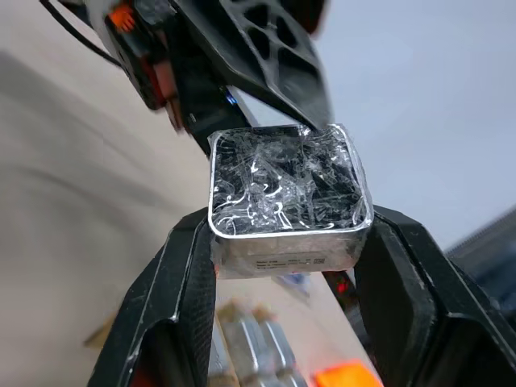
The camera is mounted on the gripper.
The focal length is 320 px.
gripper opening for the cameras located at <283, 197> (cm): 4.4
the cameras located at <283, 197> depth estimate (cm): 8.8
